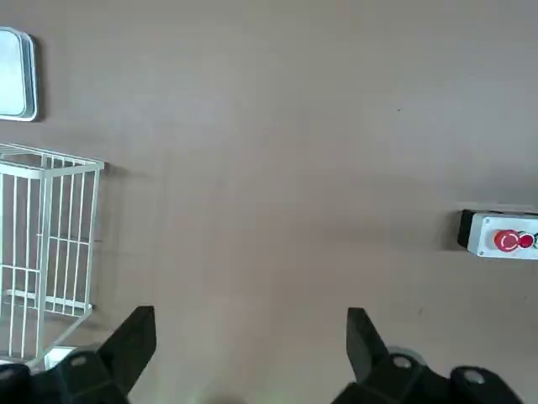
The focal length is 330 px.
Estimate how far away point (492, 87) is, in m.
0.567
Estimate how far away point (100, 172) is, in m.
0.609
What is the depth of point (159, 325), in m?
0.671
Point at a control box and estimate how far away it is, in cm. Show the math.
Pixel: (490, 233)
Edges: (497, 257), (499, 212)
Size in pixels = √((499 − 497)² + (257 − 212)²) = 45 px
Actual size ≈ 7.7 cm
Depth = focal length × actual size / size in pixels = 330 × 7.7 / 45 = 56.5 cm
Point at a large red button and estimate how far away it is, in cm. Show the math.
Pixel: (507, 239)
Edges: (506, 230), (506, 252)
Size in pixels = 252 − 230 = 22 px
Actual size ≈ 3.7 cm
Depth = focal length × actual size / size in pixels = 330 × 3.7 / 22 = 55.5 cm
